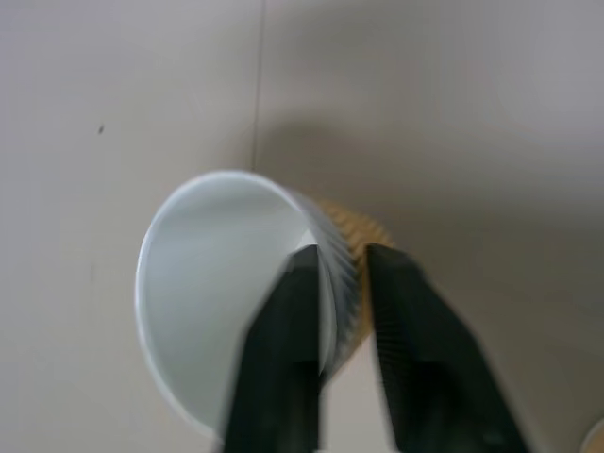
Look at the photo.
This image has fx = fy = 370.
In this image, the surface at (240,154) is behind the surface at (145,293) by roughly 9.7cm.
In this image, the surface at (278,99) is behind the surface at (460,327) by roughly 13.2cm.
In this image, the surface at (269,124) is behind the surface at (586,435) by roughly 7.5cm.
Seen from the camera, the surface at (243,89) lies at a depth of 21.1cm.
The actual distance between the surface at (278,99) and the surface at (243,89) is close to 2.6cm.
